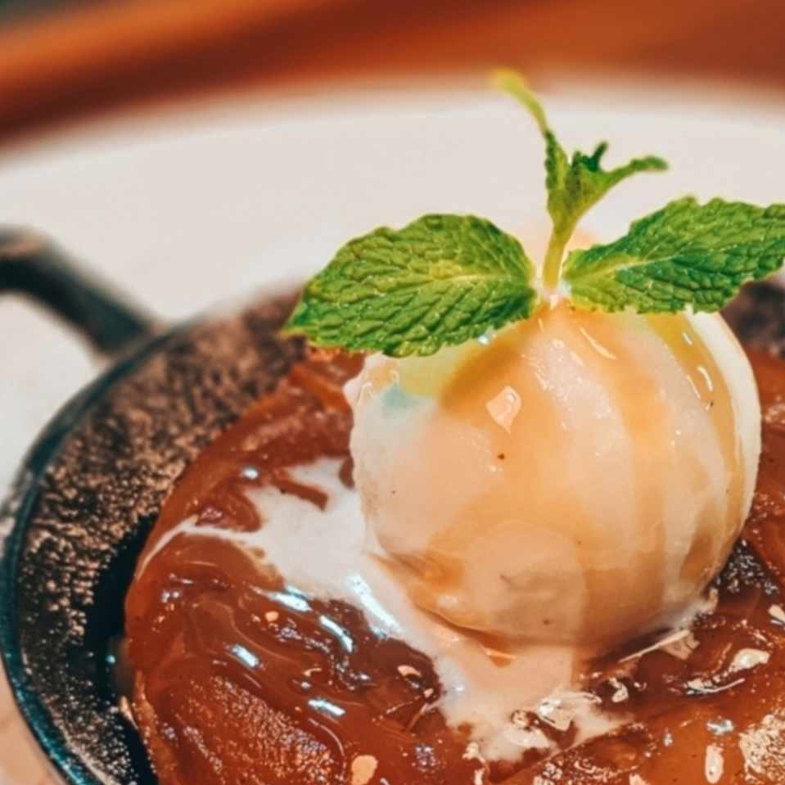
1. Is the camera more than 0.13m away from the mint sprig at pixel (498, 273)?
Yes
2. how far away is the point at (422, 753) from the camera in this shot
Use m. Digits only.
0.273
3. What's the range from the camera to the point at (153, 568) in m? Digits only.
0.303
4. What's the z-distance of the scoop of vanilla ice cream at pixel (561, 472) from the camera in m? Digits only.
0.272
